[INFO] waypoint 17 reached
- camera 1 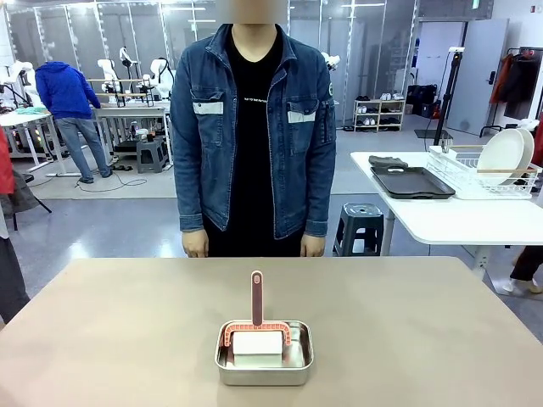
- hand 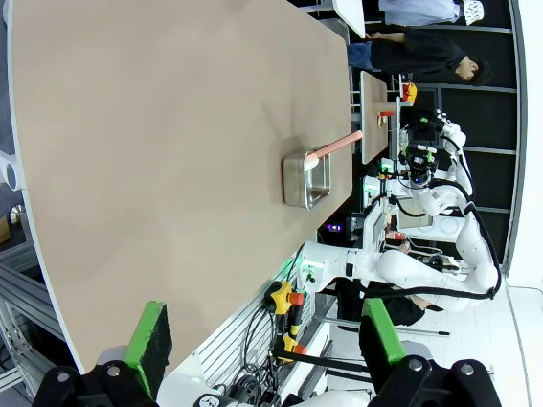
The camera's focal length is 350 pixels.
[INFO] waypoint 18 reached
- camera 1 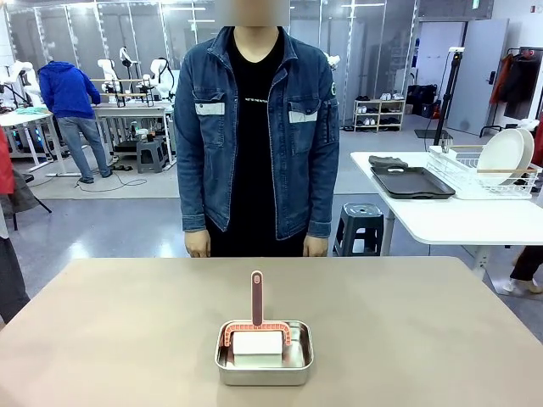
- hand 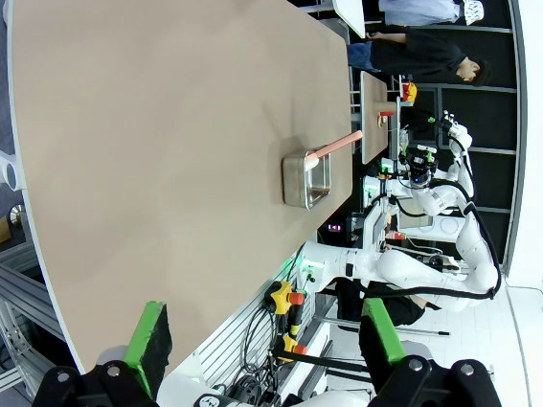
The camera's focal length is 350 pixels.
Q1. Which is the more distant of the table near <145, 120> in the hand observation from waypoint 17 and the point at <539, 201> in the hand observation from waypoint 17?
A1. The point at <539, 201> in the hand observation from waypoint 17.

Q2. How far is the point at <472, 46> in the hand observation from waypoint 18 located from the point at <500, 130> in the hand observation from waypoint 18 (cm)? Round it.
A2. 119 cm.

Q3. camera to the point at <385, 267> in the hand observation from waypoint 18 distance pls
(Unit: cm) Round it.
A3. 111 cm.

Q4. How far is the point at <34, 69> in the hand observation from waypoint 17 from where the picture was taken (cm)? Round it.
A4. 24 cm.

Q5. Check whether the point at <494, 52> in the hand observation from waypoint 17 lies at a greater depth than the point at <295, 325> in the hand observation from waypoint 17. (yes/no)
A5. Yes.

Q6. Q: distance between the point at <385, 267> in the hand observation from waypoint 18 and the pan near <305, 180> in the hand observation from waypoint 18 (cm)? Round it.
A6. 57 cm.

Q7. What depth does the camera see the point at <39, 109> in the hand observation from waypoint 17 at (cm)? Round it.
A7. 25 cm.

